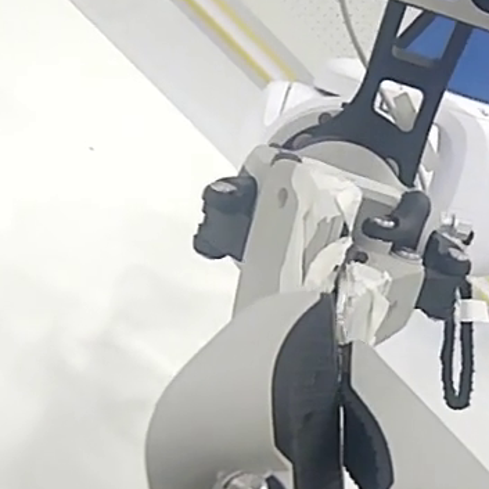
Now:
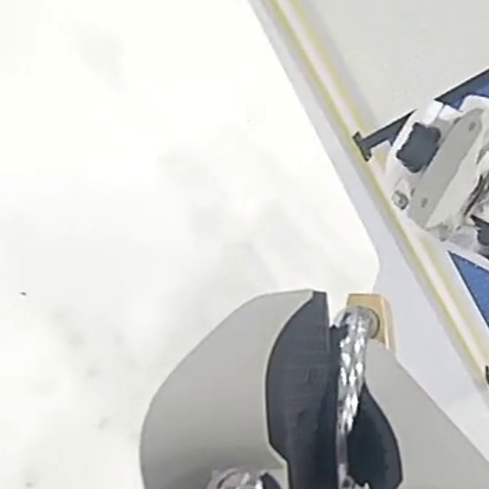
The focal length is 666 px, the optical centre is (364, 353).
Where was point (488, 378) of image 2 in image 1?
out of view
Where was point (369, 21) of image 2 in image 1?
out of view
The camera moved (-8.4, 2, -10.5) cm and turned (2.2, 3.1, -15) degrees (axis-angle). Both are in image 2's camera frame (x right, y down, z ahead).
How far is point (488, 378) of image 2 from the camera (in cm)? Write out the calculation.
In image 1: out of view, so can't triangulate
Depth ≈ 366.2 cm
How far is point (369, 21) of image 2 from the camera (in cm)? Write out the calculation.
In image 1: out of view, so can't triangulate
Depth ≈ 282.4 cm
